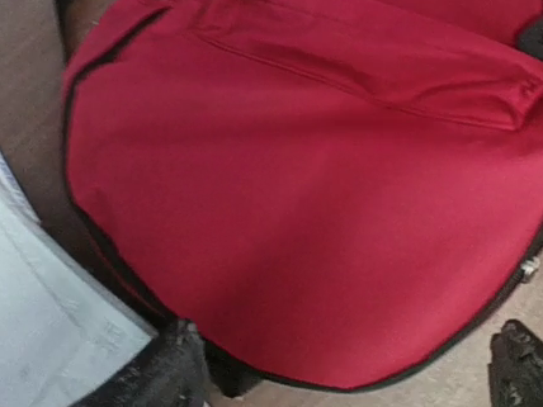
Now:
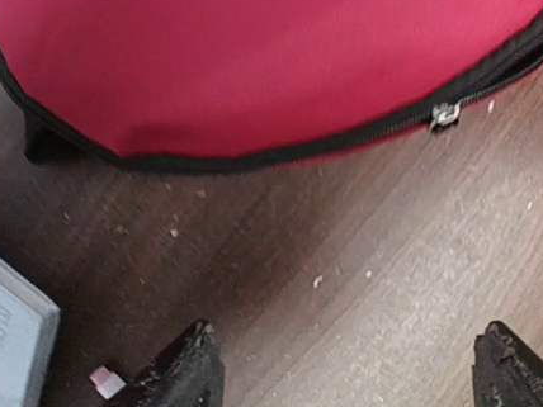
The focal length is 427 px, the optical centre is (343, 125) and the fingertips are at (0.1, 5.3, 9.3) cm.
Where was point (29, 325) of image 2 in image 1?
[139, 342]
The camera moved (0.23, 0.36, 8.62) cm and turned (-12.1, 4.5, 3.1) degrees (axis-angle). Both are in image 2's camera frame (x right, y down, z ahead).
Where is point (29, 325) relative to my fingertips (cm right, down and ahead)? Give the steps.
Same point in image 1: (139, 342)
Lens distortion: too large to triangulate
Estimated depth ≈ 13.0 cm
Right of the camera ≈ -12.9 cm
Down from the camera ≈ 8.2 cm
Offset = (right, down, depth) - fingertips = (-12.9, 8.2, 13.0) - (0.1, 5.3, 9.3) = (-13.0, 2.9, 3.7) cm
If I closed now, would that point be between the fingertips? no
